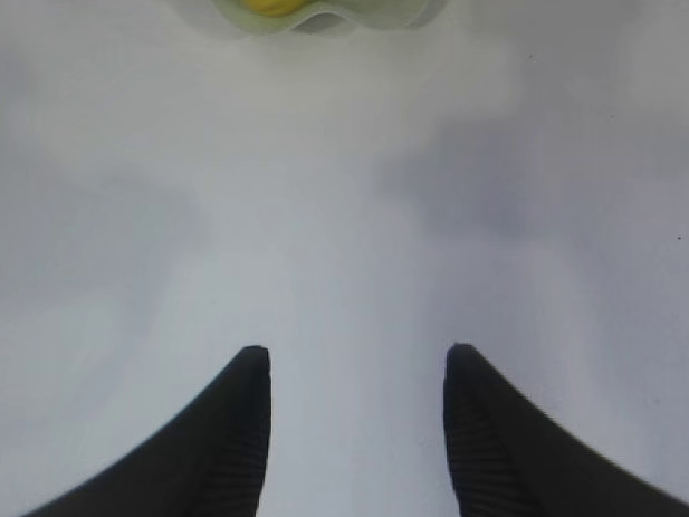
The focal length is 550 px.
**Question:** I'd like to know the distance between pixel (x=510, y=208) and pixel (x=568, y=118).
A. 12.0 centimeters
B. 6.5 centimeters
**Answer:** B

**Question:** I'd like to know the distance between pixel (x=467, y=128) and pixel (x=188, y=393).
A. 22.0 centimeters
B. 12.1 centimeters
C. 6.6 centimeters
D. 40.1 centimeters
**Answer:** A

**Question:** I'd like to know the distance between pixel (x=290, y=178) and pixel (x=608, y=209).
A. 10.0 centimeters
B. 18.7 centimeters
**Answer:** B

